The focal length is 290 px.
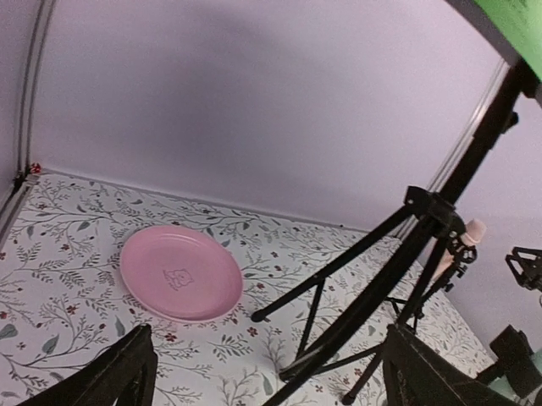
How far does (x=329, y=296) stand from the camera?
55.9 centimetres

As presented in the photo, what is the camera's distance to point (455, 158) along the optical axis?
872 mm

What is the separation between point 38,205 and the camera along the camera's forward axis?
39.5cm

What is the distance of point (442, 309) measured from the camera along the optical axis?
698 millimetres

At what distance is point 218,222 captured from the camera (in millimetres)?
609

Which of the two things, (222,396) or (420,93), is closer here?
(222,396)

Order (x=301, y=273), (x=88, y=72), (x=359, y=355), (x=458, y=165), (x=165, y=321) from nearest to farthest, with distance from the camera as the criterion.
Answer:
(x=458, y=165), (x=359, y=355), (x=165, y=321), (x=88, y=72), (x=301, y=273)

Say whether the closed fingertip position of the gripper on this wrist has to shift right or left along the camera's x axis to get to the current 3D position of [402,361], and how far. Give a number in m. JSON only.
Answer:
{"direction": "right", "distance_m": 0.043}

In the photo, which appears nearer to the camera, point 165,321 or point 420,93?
point 165,321

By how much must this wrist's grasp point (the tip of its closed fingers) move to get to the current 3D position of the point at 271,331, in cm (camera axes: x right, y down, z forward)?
(0.5, 15.7, 33.2)

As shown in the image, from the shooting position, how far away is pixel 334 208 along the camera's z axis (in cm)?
83.3

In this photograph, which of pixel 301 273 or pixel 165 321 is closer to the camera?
pixel 165 321

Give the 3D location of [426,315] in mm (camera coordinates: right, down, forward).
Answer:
(418, 307, 644)

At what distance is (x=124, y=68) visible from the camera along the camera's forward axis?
44.6 centimetres

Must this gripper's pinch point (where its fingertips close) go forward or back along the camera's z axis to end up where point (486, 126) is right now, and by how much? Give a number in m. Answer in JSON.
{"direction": "forward", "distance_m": 0.094}

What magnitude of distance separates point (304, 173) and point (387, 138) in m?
0.264

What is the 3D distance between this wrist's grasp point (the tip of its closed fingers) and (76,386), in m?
0.065

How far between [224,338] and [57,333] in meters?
0.230

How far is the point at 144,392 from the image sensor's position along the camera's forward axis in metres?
0.078

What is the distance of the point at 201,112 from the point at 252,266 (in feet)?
1.045

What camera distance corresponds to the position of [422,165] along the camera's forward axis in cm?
86.4

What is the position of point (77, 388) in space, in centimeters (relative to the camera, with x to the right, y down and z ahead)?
(-4.8, 4.8, 5.1)

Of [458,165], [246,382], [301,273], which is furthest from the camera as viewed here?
[301,273]

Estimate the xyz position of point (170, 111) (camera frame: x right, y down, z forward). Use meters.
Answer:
(-0.191, -0.172, 0.525)

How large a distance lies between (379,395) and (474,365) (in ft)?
1.291

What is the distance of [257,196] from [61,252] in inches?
18.47

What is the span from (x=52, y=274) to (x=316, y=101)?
23.64 inches
